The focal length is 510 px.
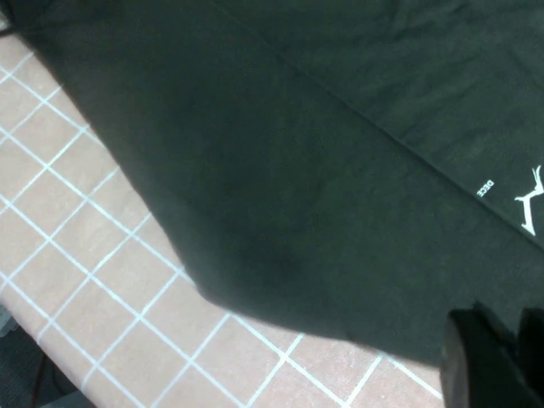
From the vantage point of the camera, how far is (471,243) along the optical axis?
1.105 feet

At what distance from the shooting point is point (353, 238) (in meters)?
0.35

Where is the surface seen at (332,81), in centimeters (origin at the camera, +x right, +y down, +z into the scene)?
(4.8, -9.6, 40.3)

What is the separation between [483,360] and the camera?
0.283 feet

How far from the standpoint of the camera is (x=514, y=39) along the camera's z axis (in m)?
0.39

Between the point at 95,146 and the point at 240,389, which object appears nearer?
the point at 240,389

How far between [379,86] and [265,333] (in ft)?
0.67

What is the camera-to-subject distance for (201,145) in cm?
40.2

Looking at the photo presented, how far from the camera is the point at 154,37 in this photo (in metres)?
0.45

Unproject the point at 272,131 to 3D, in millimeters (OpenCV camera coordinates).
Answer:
(0, -56, 395)

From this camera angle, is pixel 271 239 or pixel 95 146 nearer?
pixel 271 239

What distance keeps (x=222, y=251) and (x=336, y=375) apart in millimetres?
115

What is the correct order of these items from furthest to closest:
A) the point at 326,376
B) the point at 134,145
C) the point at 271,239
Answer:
the point at 134,145 → the point at 271,239 → the point at 326,376

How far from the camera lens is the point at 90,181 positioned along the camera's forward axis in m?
0.41

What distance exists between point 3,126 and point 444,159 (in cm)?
35.5

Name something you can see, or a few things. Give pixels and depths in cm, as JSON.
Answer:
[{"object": "shirt", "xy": [331, 142], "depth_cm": 38.2}, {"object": "tablecloth", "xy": [47, 199], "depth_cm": 40.9}]

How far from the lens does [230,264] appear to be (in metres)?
0.36

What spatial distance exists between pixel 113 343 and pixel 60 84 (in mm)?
227
